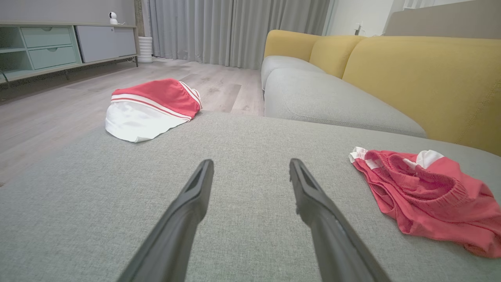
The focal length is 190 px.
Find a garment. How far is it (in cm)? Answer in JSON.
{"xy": [154, 106], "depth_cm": 38.8}
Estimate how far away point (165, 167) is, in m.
0.266
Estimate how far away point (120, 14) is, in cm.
250.6
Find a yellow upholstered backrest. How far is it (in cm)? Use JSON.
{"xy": [333, 47], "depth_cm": 183.1}
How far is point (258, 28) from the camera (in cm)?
327.0
